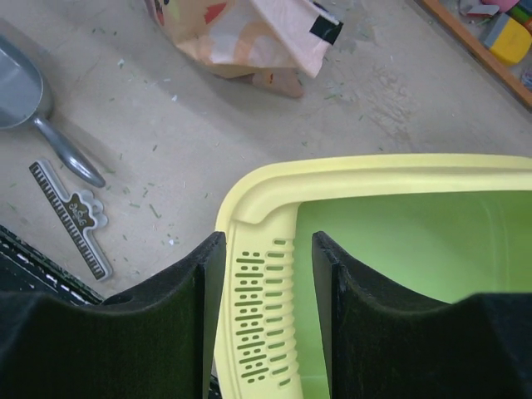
- If this photo were turned upside down, which would then appear lower in it: the silver scoop at x=22, y=84 or the small notched ruler at x=71, y=219?
- The silver scoop
- After a horizontal flip (left swapped with right), which half of the image would the small notched ruler at x=71, y=219 be in, left or right?
- Right
- If you index the photo as a matrix with rows counted from the top, does the silver scoop at x=22, y=84 sit in a later row than the small notched ruler at x=71, y=219?
- No
